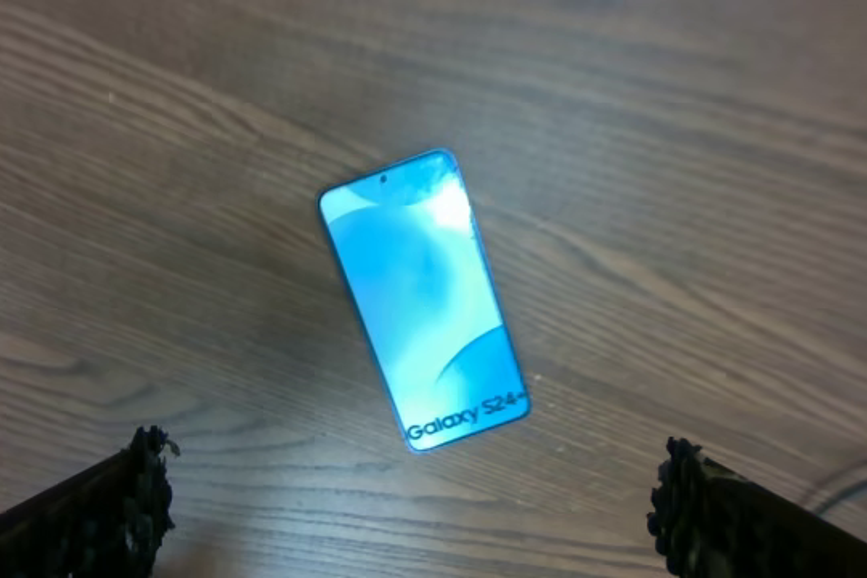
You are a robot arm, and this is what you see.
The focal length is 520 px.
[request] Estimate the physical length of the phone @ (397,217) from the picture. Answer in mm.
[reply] ~156 millimeters.
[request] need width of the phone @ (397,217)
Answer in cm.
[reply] ~7.4 centimeters.
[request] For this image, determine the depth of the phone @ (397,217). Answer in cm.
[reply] ~27.4 centimeters.
